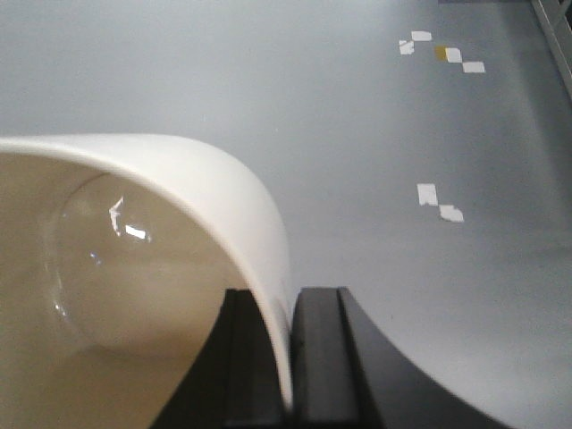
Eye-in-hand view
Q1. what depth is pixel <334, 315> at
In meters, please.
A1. 0.10 meters

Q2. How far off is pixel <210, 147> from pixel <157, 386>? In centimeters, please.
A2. 9 centimeters

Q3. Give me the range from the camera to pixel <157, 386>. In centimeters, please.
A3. 17 centimeters

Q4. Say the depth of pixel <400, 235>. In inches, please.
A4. 50 inches

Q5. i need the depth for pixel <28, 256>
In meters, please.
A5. 0.16 meters

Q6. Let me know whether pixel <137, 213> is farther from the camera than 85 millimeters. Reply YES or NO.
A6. YES

